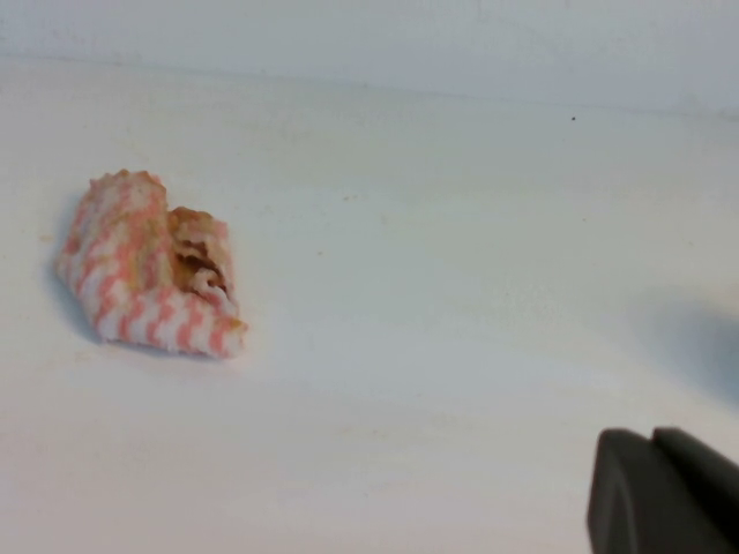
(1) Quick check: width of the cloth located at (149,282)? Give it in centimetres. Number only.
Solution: 9.0
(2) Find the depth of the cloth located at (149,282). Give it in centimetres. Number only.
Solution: 33.6
